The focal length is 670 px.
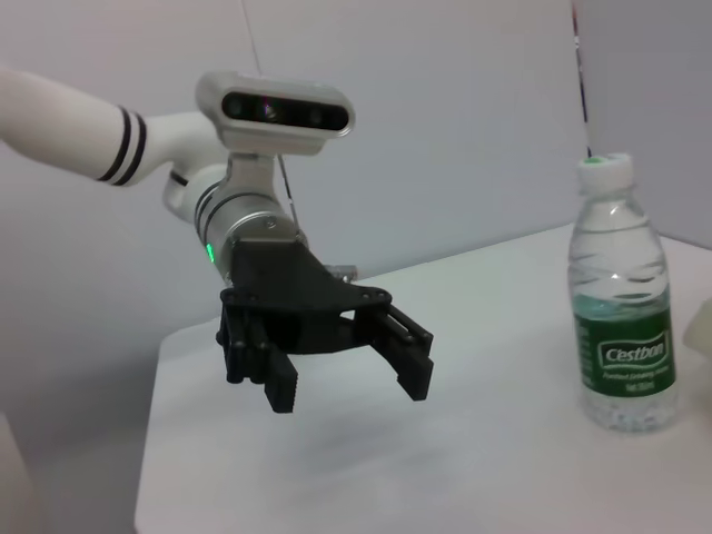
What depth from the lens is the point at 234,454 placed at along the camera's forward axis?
522mm

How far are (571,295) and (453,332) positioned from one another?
22.7 cm

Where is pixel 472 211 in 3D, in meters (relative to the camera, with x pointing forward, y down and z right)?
(0.906, -0.076, 0.146)

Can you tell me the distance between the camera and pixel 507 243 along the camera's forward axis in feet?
2.973

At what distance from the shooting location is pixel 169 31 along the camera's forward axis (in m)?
0.767

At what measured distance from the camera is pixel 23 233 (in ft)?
2.579

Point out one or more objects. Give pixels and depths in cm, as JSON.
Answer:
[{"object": "bottle", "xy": [623, 299], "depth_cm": 41.5}]

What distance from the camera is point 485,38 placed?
0.845 m

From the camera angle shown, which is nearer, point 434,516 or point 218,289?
point 434,516

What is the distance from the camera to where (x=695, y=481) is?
0.389 metres

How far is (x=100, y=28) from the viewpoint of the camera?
0.749 m

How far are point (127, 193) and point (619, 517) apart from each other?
64.1 centimetres

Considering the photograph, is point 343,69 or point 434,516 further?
point 343,69

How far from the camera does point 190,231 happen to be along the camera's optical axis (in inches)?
32.77

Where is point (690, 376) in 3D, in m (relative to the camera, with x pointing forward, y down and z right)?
(0.499, 0.079, 0.239)

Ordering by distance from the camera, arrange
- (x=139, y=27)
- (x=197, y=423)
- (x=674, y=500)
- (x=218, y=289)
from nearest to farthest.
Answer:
1. (x=674, y=500)
2. (x=197, y=423)
3. (x=139, y=27)
4. (x=218, y=289)

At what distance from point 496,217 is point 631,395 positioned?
507 millimetres

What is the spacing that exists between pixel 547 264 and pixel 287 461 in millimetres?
432
